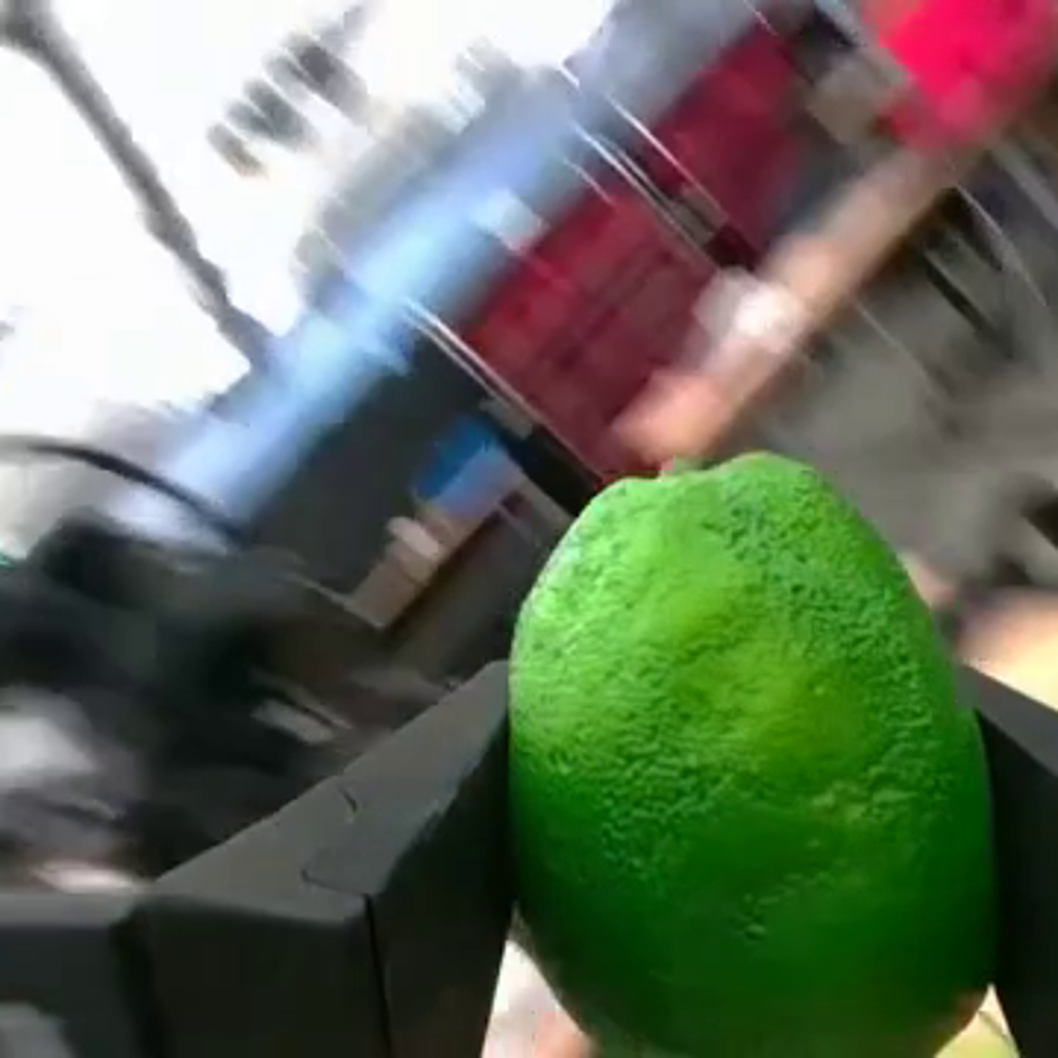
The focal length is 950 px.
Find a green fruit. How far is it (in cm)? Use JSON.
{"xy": [753, 797], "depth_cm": 7.9}
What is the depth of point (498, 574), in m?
4.41
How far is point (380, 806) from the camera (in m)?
0.07
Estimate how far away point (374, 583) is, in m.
4.29
